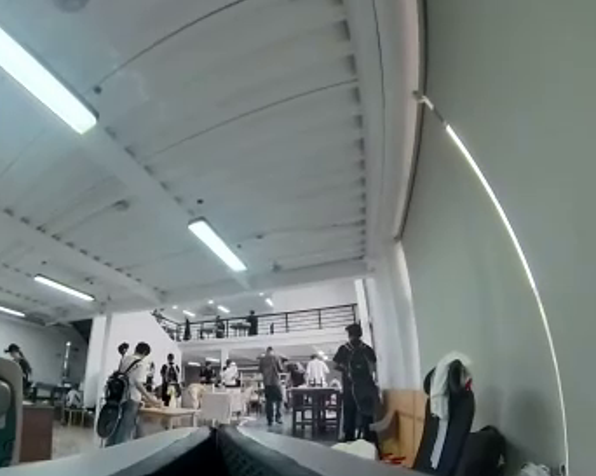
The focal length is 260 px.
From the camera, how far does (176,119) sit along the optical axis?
2215 mm

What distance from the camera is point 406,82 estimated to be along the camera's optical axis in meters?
2.016

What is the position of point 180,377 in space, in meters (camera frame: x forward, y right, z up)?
(4.258, -2.190, -2.707)

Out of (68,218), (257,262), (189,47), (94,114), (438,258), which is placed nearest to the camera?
(94,114)

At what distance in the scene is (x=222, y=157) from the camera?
271.0cm

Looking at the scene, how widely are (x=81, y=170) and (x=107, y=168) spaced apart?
40.6 cm

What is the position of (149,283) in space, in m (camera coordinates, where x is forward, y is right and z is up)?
(4.762, -3.038, -0.872)

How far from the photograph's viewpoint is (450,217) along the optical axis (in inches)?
82.56

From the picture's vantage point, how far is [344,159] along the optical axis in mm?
2981

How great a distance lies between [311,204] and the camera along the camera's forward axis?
11.698 ft

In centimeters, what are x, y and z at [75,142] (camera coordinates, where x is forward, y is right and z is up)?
(201.6, -211.0, 109.6)

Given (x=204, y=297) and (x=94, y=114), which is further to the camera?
(x=204, y=297)

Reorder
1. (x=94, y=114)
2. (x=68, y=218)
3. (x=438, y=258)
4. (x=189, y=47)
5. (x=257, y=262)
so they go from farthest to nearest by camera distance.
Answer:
1. (x=257, y=262)
2. (x=68, y=218)
3. (x=438, y=258)
4. (x=189, y=47)
5. (x=94, y=114)

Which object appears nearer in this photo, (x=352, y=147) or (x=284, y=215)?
(x=352, y=147)

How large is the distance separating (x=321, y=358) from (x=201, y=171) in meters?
4.031

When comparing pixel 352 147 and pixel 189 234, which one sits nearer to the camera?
pixel 352 147

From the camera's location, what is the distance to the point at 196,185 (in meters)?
2.975

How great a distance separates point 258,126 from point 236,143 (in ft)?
0.966

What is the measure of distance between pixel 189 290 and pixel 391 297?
3.701m

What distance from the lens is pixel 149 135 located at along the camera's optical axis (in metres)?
2.263

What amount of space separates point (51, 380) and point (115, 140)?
5.858m

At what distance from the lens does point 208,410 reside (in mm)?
4049

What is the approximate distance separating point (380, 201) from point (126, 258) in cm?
402.9
